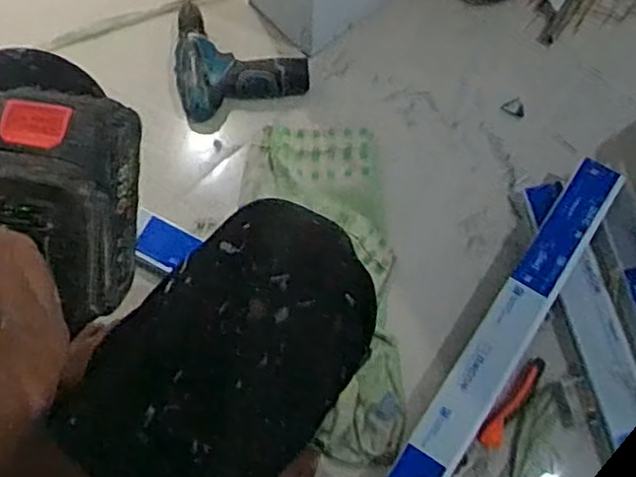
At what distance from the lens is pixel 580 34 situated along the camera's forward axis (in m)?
1.050

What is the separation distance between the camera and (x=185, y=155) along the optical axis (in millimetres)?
997

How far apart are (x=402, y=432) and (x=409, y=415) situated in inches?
0.84

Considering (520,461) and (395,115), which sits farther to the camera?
(395,115)

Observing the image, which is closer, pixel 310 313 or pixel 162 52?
pixel 310 313

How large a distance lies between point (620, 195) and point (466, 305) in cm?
23.6

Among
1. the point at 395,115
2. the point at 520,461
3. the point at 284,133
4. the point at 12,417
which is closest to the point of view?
the point at 12,417

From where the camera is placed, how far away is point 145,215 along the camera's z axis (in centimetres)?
90.3

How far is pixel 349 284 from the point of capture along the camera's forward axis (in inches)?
19.29

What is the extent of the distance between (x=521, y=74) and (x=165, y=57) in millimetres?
533

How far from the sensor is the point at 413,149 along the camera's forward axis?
1.014 m

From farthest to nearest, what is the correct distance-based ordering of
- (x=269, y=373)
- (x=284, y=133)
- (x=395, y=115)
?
1. (x=395, y=115)
2. (x=284, y=133)
3. (x=269, y=373)

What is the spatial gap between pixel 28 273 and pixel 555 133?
0.842m

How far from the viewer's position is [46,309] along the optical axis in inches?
10.57

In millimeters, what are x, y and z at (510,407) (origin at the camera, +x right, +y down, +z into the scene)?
(228, 200, 794)

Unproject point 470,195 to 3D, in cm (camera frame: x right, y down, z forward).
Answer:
(21.5, -6.1, 94.9)

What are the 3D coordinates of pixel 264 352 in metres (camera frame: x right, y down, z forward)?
(-0.037, 0.078, 0.460)

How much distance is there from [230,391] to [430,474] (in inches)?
14.79

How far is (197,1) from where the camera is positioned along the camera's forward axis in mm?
1029

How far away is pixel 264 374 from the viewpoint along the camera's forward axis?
1.516ft

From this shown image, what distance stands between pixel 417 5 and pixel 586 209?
457mm

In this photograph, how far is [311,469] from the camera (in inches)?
31.01

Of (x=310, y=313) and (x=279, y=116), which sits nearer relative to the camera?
(x=310, y=313)
